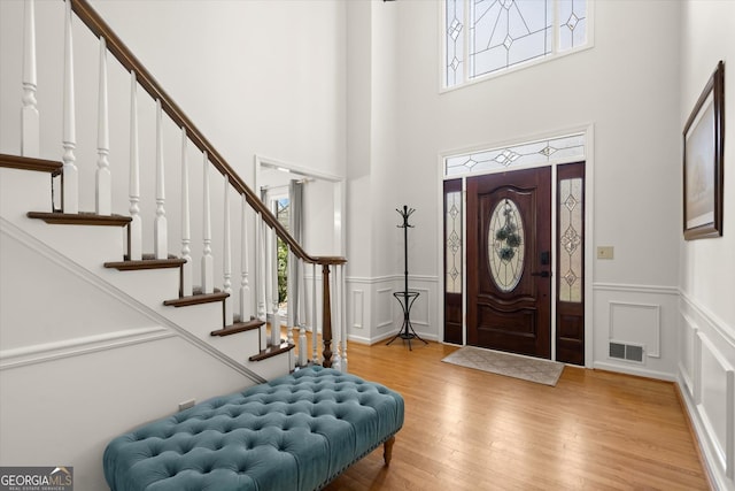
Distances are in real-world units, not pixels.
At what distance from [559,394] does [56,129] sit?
4.48 m

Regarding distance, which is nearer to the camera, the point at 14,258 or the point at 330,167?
the point at 14,258

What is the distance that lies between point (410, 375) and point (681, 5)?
4.33 meters

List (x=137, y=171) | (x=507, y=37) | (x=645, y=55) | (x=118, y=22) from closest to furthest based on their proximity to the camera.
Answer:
(x=137, y=171) → (x=118, y=22) → (x=645, y=55) → (x=507, y=37)

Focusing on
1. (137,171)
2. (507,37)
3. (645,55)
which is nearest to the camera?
(137,171)

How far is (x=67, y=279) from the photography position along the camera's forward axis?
1.53m

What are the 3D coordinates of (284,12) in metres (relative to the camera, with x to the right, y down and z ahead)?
(-0.96, -2.69, 3.95)

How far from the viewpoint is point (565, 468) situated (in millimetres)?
2051

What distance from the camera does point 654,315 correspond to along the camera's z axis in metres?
3.35

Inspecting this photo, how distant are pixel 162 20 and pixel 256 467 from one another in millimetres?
3475

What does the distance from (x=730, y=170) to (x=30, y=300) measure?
3299mm

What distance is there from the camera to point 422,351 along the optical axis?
431 centimetres

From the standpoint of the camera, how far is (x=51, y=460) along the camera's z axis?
1.51 meters

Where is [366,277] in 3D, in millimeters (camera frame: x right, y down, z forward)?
(-8, 436, 4637)

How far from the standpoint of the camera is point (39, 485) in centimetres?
148

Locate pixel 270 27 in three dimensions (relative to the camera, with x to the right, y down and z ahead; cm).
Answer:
(-108, -243, 381)

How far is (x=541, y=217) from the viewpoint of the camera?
12.8ft

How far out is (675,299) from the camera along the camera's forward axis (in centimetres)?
326

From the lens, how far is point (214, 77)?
3.30 metres

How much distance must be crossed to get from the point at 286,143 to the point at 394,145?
1.72m

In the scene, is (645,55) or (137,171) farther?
(645,55)

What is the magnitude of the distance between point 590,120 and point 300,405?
395 centimetres

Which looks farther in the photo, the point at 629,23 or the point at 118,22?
the point at 629,23
